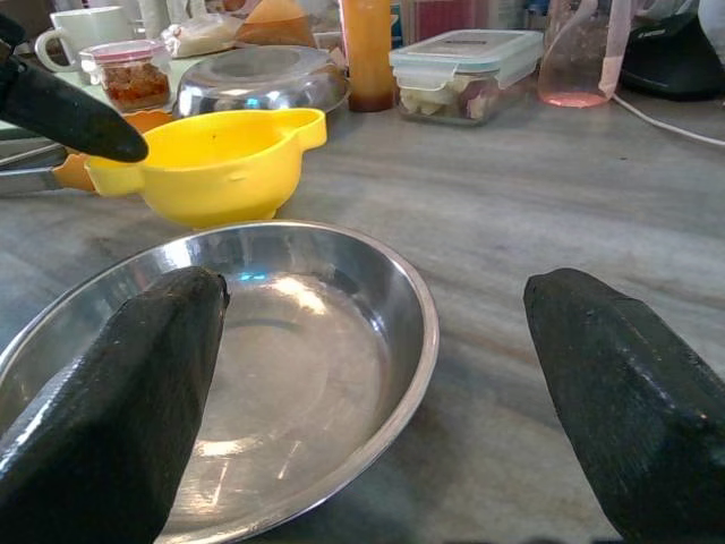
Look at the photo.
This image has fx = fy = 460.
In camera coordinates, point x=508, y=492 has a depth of 14.1 cm.
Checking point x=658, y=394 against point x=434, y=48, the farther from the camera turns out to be point x=434, y=48.
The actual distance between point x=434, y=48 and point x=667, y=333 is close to 42.7 cm.
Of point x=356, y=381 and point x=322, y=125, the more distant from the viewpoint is point x=322, y=125.
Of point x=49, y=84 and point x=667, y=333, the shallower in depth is point x=667, y=333.
